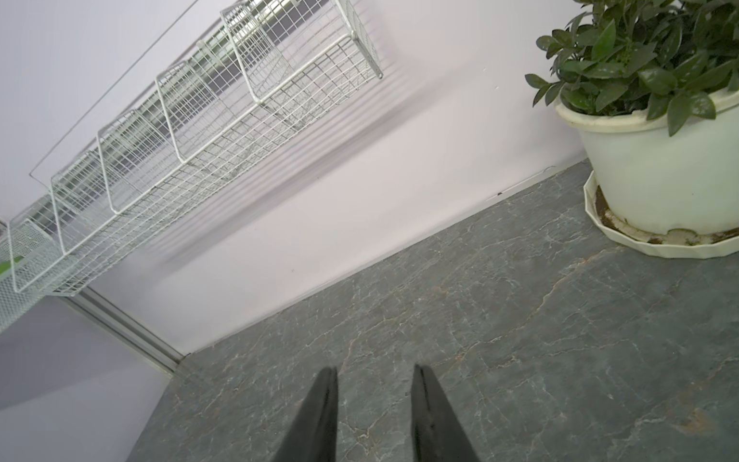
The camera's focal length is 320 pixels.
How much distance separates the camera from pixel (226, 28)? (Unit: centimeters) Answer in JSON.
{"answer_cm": 37.6}
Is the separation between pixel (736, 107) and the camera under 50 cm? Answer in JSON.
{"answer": true}
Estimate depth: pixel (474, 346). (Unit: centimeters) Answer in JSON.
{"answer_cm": 36.0}
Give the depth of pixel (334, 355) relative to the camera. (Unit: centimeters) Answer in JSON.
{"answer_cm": 47.6}
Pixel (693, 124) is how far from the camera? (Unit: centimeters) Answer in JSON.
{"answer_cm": 22.6}
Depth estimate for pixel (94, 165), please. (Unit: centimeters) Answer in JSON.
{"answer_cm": 49.6}
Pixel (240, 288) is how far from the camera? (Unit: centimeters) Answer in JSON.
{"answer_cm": 67.8}
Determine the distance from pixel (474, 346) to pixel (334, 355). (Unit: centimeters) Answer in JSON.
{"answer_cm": 20.6}
